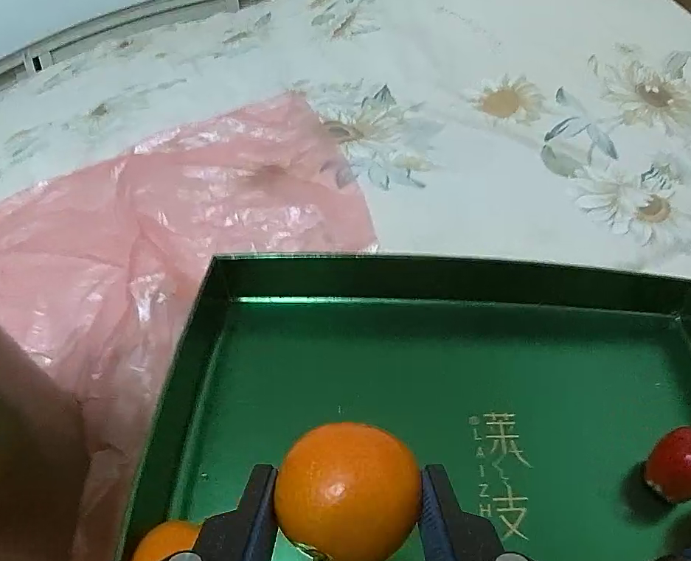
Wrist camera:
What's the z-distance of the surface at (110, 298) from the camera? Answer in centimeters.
25.5 centimeters
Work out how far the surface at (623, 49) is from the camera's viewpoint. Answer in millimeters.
439 millimeters
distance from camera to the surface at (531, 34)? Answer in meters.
0.484 meters
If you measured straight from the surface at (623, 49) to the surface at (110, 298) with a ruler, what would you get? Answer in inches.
24.0 inches
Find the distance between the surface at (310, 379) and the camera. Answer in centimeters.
21.5 centimeters
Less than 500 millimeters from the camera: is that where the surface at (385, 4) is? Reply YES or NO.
NO
